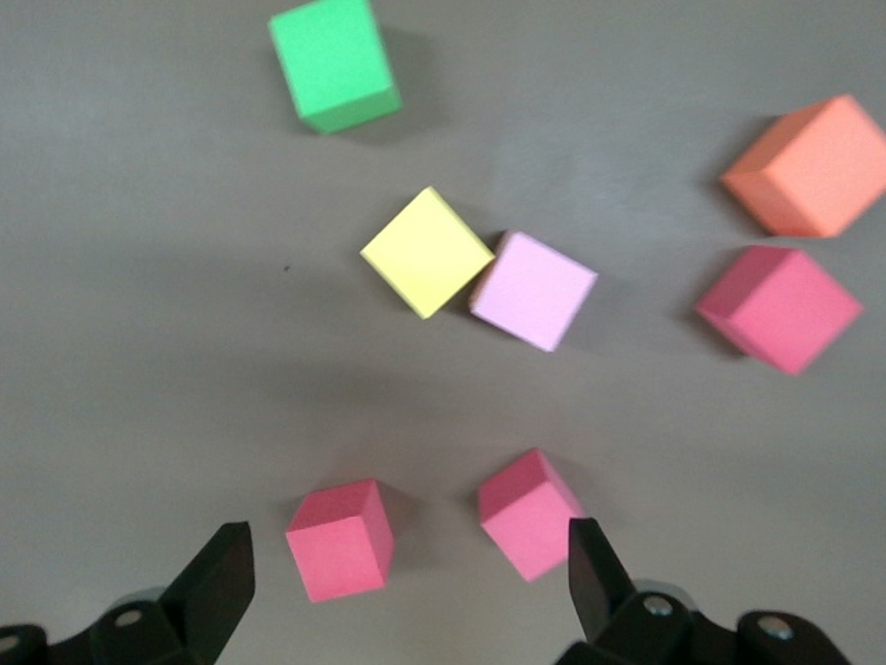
1. In the camera image, the pink cube at (777, 304) is absent from which side of the green block at (327, 40): right or left?
left
2. If this image were shown on a transparent display and viewed from its back, is the yellow block at (425, 252) to the right or left of the pink cube at (777, 304)?
right
3. When handing tools across in bottom-to-top image order, which of the pink block at (339, 536) or the yellow block at (425, 252) passes over last?
the yellow block
4. If the photo is trimmed a little at a time from the bottom, which of the green block at (327, 40) or the pink cube at (777, 304) gets cut off first?
the pink cube
